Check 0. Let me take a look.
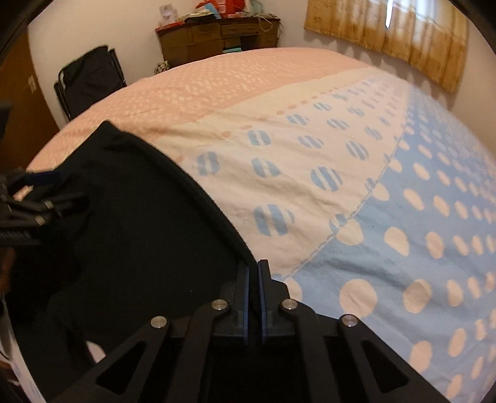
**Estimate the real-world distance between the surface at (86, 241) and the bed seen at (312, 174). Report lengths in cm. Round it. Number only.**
21

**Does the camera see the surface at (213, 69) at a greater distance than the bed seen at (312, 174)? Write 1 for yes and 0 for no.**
1

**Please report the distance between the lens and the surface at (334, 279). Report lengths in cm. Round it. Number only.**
11

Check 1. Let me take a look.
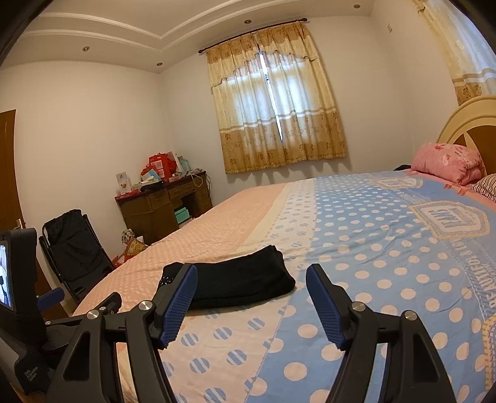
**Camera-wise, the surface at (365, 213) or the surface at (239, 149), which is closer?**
surface at (365, 213)

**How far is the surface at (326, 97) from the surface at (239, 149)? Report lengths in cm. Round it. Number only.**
125

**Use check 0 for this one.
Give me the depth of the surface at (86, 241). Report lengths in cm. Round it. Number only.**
12

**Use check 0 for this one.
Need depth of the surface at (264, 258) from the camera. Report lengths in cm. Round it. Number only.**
13

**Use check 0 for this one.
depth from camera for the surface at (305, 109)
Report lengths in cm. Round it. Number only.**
25

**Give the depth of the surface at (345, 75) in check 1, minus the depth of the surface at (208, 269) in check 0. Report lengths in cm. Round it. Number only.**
163

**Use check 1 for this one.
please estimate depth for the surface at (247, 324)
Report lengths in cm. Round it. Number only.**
28

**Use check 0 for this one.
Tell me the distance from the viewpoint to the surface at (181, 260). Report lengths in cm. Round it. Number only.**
12

